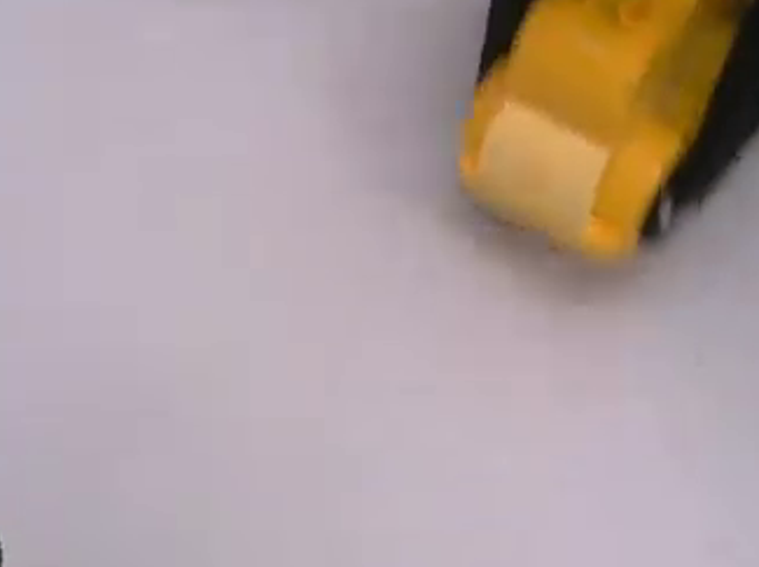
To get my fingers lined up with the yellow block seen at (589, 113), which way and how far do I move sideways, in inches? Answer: My estimate is 1.6 in right.
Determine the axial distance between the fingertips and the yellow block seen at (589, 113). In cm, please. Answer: Around 13.9 cm to go.
